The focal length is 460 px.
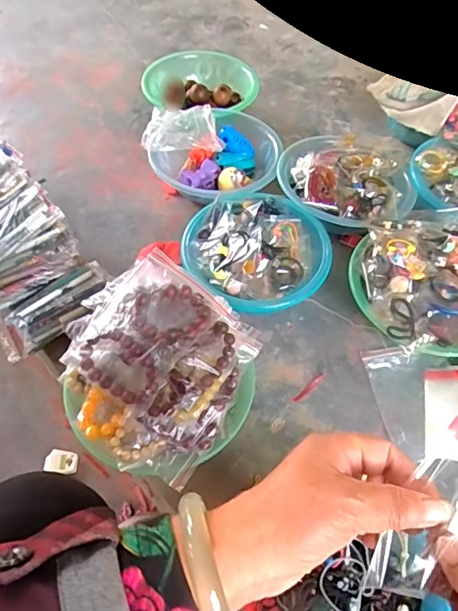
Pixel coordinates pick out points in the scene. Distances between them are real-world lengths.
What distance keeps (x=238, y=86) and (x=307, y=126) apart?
172mm

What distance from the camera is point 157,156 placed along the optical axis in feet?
2.76

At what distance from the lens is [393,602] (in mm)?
478

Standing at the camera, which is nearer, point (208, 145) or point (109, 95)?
point (208, 145)

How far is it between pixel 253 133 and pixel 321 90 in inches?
12.04

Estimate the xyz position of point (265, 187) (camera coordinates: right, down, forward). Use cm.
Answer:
(6.3, -20.6, 81.1)

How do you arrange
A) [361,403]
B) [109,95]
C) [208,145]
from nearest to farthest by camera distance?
[361,403] → [208,145] → [109,95]

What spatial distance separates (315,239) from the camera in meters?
0.71

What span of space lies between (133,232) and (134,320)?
14.10 inches

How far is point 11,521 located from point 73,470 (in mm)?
484

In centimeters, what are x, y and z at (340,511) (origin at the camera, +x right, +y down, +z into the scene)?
(5.7, 10.5, 23.6)

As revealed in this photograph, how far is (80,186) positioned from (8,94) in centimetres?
35.7

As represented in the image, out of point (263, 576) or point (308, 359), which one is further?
point (308, 359)

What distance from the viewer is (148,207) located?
85.2 centimetres

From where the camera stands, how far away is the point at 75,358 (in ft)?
1.68

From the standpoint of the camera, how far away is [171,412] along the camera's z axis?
519 mm

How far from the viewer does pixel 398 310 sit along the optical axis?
0.64 m

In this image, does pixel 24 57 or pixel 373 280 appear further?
pixel 24 57

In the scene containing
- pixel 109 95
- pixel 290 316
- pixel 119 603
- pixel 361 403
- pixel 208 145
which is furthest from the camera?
pixel 109 95

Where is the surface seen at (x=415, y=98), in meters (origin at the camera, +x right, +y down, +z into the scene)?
(0.358, -0.398, 0.894)

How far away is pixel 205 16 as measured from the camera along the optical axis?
1273mm

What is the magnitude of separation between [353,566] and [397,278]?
36.3cm

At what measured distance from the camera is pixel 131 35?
1.20m
